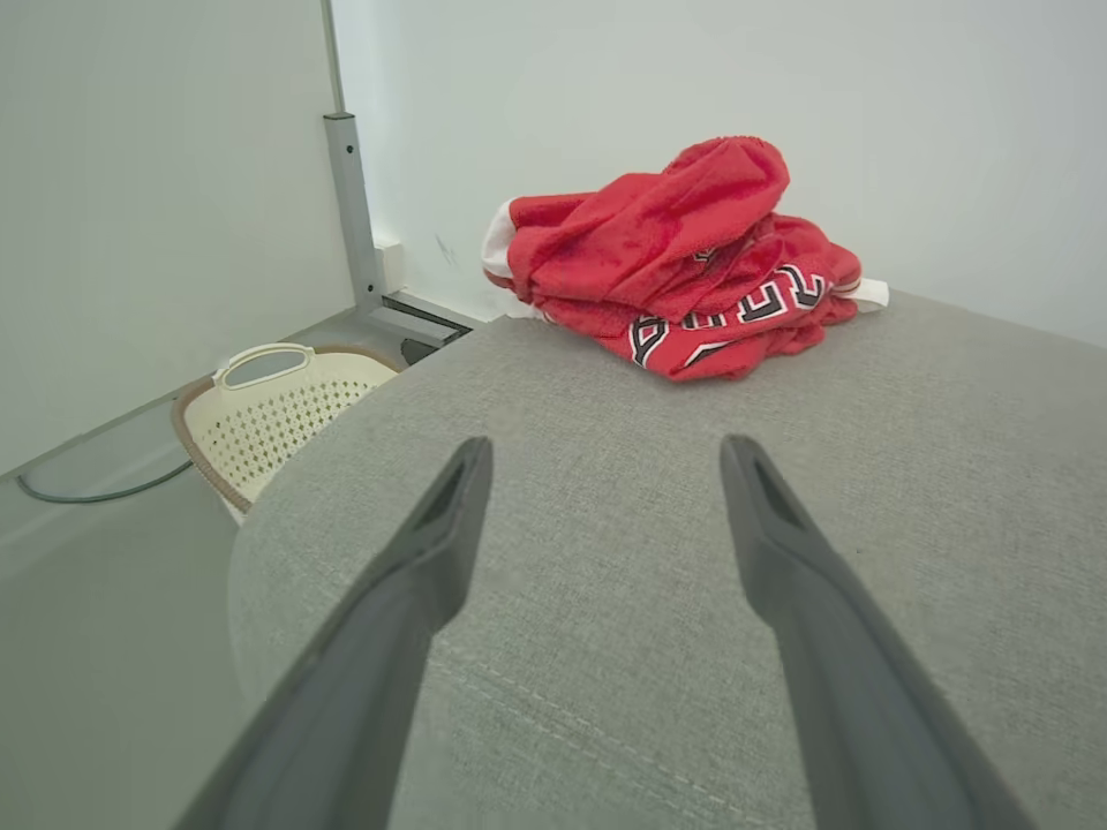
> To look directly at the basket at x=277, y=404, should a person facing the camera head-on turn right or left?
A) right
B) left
A
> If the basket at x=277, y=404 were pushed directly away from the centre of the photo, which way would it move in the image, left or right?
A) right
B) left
B
